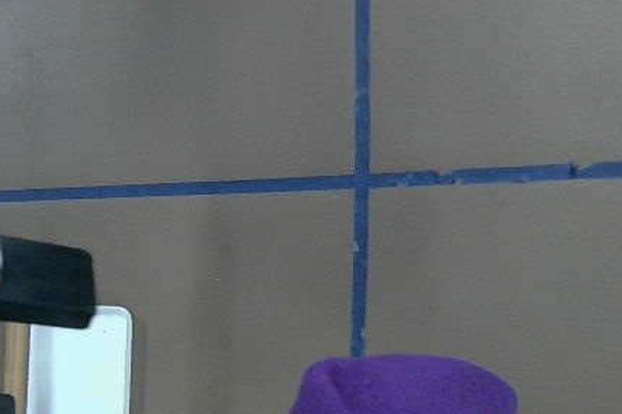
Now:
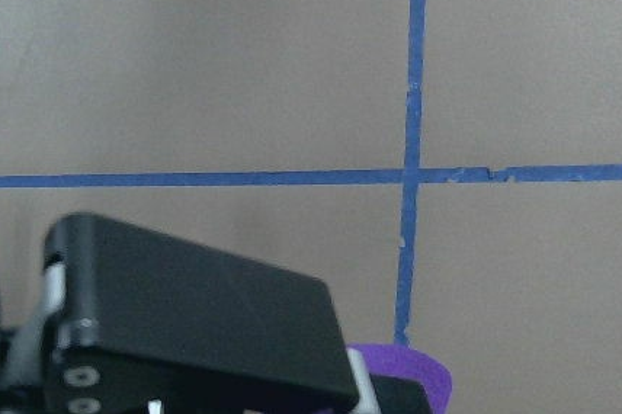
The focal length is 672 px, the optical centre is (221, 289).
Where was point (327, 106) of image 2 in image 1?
[279, 115]
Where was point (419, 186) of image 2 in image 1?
[370, 191]
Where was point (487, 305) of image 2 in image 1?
[439, 306]
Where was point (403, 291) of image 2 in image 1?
[358, 294]
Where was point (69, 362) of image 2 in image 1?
moved
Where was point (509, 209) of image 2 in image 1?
[457, 211]
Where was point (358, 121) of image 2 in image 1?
[309, 128]
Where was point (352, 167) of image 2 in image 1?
[305, 174]
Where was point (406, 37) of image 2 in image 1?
[352, 44]
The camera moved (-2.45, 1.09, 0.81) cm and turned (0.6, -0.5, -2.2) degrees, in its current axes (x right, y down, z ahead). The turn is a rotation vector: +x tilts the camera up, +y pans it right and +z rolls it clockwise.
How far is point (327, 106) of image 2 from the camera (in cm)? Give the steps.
Same point in image 1: (279, 115)
Lens distortion: small
With the camera's turn undone = (279, 115) rotated by (-0.6, 0.5, 2.2) degrees = (291, 125)
Parallax in x = 291 - 327 = -36 px
Pixels from centre = 291 - 221 = 70 px
Depth = (focal length * move right - pixels from centre * move ahead) / parallax = (672 * (-2.45) - 70 * 0.81) / (-36) = (-1646.4 - 56.7) / (-36) = -1703.1 / (-36) = 47.3 cm
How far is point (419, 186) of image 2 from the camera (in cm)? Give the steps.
Same point in image 1: (370, 191)
Lens distortion: small
With the camera's turn undone = (370, 191) rotated by (-0.6, 0.5, 2.2) degrees = (379, 204)
Parallax in x = 379 - 419 = -40 px
Pixels from centre = 379 - 221 = 158 px
Depth = (focal length * move right - pixels from centre * move ahead) / parallax = (672 * (-2.45) - 158 * 0.81) / (-40) = (-1646.4 - 127.98) / (-40) = -1774.38 / (-40) = 44.4 cm
